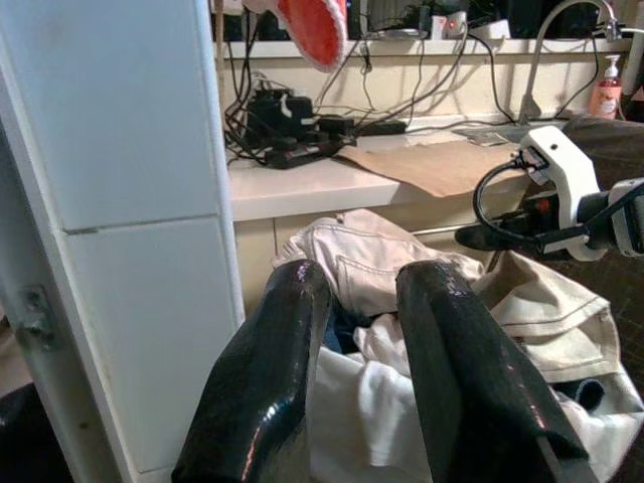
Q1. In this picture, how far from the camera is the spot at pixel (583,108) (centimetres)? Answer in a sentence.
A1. The estimated depth of the spot at pixel (583,108) from the camera is 118.9 cm.

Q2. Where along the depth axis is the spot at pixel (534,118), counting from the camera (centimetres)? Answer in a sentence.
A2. From where the picture was taken, the spot at pixel (534,118) is about 112.4 cm away.

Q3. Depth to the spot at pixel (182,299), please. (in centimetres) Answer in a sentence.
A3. The estimated depth of the spot at pixel (182,299) from the camera is 35.4 cm.

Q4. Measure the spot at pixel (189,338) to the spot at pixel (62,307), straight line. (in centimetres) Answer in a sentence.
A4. The vector from the spot at pixel (189,338) to the spot at pixel (62,307) has a length of 10.5 cm.

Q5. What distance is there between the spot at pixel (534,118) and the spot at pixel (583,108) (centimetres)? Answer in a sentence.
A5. Measured point to point, the spot at pixel (534,118) and the spot at pixel (583,108) are 19.6 cm apart.

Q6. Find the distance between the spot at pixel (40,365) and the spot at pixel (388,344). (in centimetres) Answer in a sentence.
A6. The spot at pixel (40,365) and the spot at pixel (388,344) are 29.3 cm apart.

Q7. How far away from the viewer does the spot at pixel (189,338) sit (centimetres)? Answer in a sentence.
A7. In this image, the depth of the spot at pixel (189,338) is roughly 37.1 cm.

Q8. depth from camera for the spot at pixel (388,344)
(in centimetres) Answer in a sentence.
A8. The picture puts the spot at pixel (388,344) at a depth of 37.1 cm.

